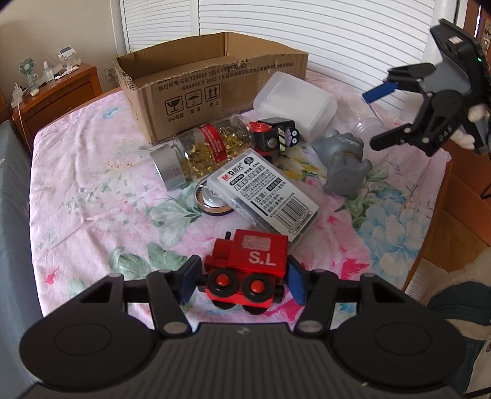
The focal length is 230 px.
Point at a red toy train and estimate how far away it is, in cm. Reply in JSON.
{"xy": [246, 268], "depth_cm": 12.3}
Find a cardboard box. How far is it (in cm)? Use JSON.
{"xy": [179, 85], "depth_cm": 21.2}
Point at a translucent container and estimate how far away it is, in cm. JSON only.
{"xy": [288, 97], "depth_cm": 24.1}
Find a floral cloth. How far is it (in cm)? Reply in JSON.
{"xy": [104, 214], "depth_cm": 19.0}
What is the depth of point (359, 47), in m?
0.408
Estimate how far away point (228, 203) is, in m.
0.179
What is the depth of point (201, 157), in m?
0.190
